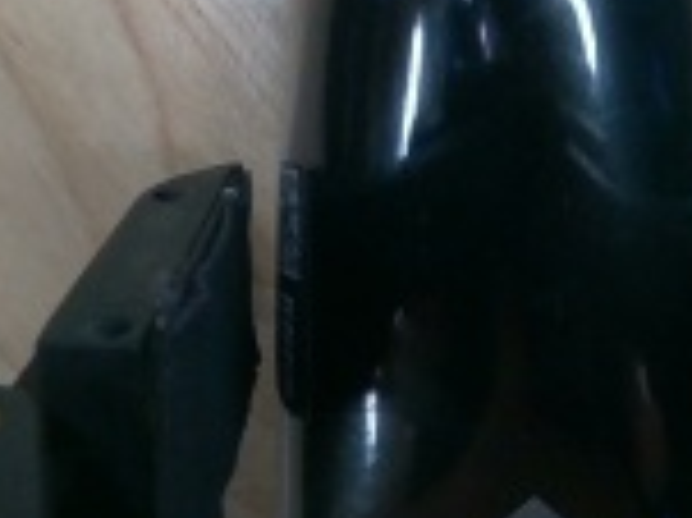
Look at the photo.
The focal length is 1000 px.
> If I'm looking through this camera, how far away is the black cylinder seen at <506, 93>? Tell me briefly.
Approximately 7.0 centimeters.
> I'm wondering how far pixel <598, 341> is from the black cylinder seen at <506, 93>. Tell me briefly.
approx 2.0 centimeters
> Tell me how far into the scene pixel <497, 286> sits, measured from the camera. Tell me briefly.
Roughly 7.3 centimeters from the viewpoint.
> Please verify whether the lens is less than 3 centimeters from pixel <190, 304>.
No.
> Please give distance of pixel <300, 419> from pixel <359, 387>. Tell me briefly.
~0.7 centimeters
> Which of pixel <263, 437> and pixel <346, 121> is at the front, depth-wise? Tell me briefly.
The nearer one is pixel <346, 121>.
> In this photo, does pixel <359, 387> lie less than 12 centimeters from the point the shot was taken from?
Yes.
